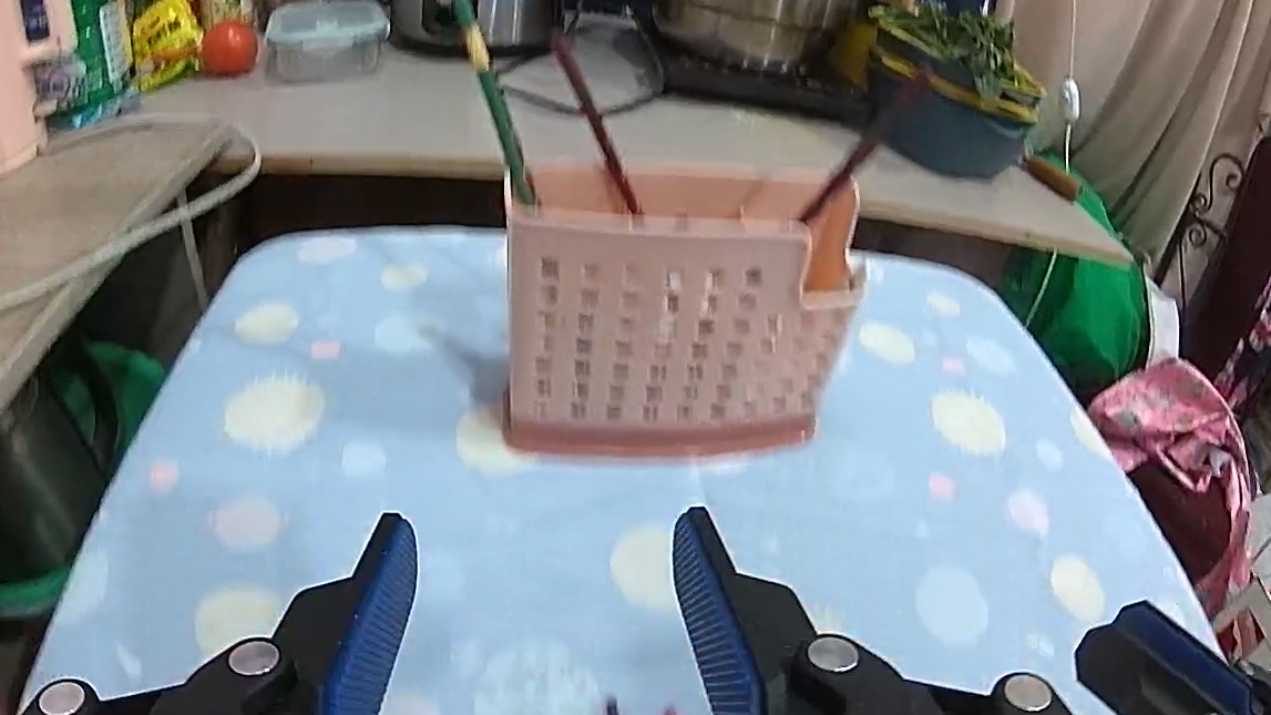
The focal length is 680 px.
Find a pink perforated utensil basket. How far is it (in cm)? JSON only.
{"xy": [672, 330], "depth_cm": 32.5}
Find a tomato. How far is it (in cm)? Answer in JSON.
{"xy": [228, 44], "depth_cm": 73.9}
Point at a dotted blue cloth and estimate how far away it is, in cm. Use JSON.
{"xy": [955, 520], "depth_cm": 33.8}
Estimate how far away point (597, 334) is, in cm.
32.4
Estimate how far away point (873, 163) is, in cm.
69.2
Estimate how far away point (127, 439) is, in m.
0.61
